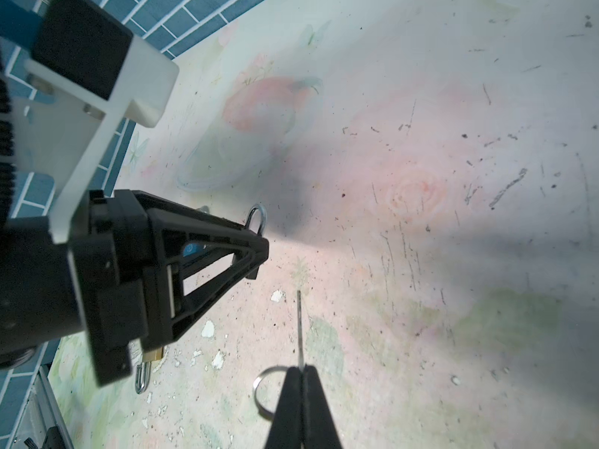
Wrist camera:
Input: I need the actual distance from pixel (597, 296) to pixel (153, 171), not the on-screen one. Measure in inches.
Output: roughly 22.7 inches
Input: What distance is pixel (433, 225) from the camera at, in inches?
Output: roughly 6.9 inches
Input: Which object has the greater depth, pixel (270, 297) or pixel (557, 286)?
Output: pixel (270, 297)
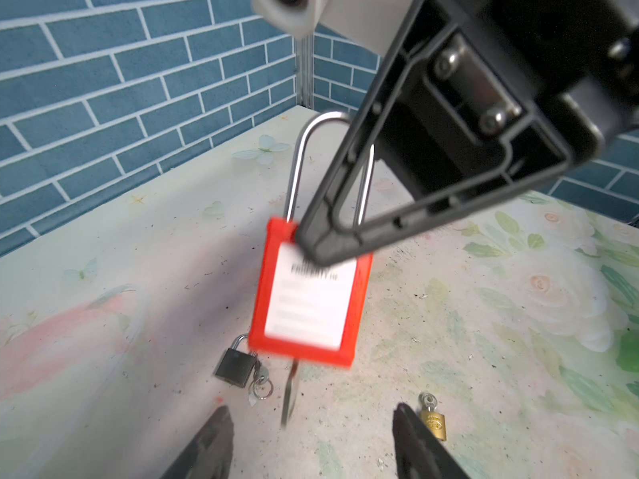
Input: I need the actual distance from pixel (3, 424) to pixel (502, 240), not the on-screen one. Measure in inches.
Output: roughly 24.4 inches
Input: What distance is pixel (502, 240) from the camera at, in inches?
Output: roughly 16.3 inches
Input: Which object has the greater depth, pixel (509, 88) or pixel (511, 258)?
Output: pixel (511, 258)
